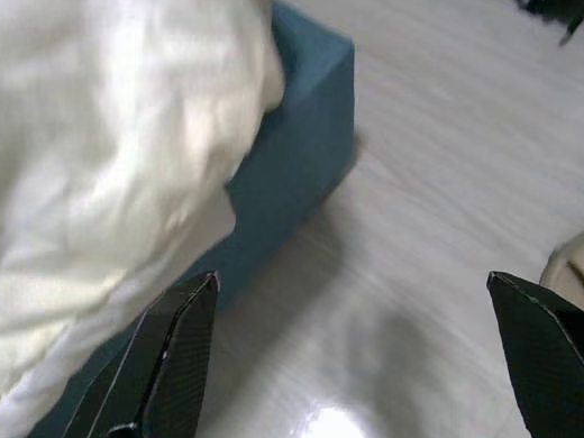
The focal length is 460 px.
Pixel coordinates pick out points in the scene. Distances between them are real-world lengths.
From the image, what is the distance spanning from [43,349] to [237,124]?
0.425 ft

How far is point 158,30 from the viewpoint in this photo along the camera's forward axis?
185mm

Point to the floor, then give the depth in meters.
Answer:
[461,154], 0.623 meters

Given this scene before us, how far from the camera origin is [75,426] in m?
0.07

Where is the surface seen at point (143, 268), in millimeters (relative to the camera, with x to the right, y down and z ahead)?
(-67, 22, 204)

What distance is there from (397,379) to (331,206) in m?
0.24

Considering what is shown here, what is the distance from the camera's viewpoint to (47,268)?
0.18 meters

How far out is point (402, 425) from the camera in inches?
20.15

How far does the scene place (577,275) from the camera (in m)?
0.52

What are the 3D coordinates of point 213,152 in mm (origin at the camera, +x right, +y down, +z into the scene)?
(-34, -29, 201)

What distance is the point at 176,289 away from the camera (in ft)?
0.33

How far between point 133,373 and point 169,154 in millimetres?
129

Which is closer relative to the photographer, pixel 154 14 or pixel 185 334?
pixel 185 334

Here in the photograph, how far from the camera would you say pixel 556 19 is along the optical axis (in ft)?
2.30

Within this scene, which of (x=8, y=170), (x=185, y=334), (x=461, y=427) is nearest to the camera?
(x=185, y=334)

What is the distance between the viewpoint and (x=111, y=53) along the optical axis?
181 millimetres

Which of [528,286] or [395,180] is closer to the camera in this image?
[528,286]

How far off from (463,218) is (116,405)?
57.9 centimetres
